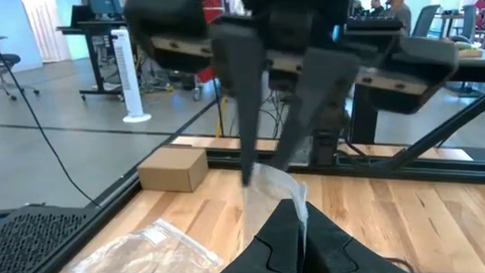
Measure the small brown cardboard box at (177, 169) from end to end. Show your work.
Physical span ≈ 13.9 cm
Edges: (137, 169), (207, 169)
Span in the image = 207 − 137 = 70 px
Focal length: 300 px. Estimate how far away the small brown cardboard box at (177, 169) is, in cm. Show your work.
Depth = focal length × physical span / span in the image = 300 × 13.9 / 70 = 59.6 cm
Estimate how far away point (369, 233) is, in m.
0.48
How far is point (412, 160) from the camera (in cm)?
61.9
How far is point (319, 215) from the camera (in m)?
0.09
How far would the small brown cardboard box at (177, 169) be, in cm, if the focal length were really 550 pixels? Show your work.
Depth = focal length × physical span / span in the image = 550 × 13.9 / 70 = 109.2 cm
